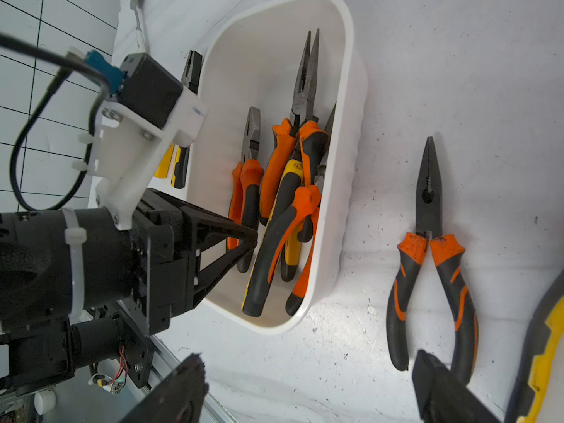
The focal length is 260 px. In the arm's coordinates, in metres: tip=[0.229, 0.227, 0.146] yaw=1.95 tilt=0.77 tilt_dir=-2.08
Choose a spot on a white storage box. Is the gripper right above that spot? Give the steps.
White storage box: at (253, 58)
Where the gripper would land: (392, 309)
Error right in the picture ~ -0.129 m
Error up in the picture ~ 0.220 m
Picture right, in the arm's axes = (cos(yaw), sin(yaw)) = (cos(1.95), sin(1.95)) = (-0.370, 0.929)
Picture up, in the arm's axes = (-sin(yaw), cos(yaw)) = (-0.929, -0.370)
Move = error right * picture right + error up * picture up = -0.129 * (-0.370, 0.929) + 0.220 * (-0.929, -0.370) = (-0.157, -0.201) m
Goal = tip + move = (0.229, 0.227) + (-0.157, -0.201) = (0.072, 0.026) m
Distance to move = sqrt((-0.157)**2 + (-0.201)**2) = 0.255 m
Lined up (within 0.02 m)? 0.255 >= 0.02, so no
